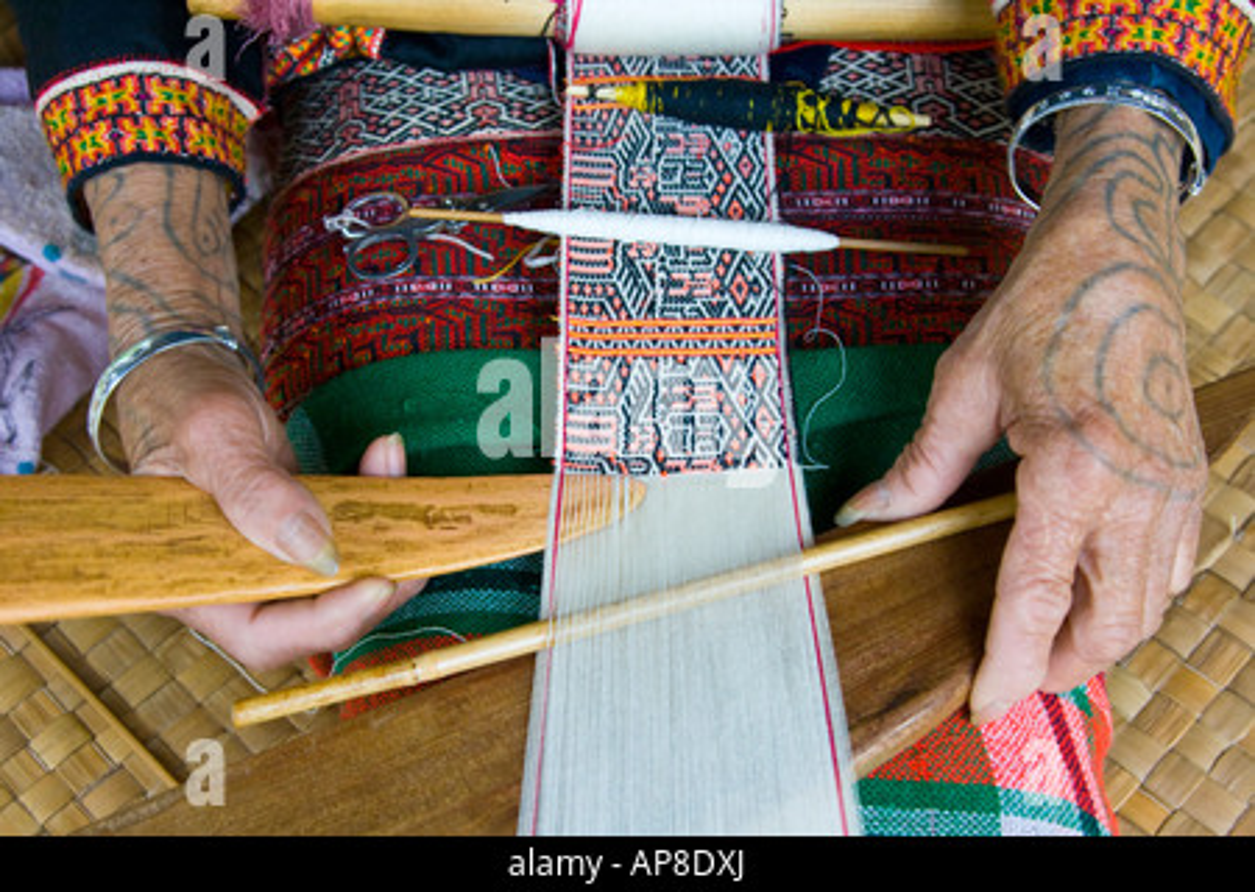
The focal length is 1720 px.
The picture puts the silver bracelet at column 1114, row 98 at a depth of 66.9 centimetres.
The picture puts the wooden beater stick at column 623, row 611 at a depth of 60.4 centimetres.
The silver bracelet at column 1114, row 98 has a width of 6.9 centimetres.
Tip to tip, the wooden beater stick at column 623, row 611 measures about 28.2 centimetres.
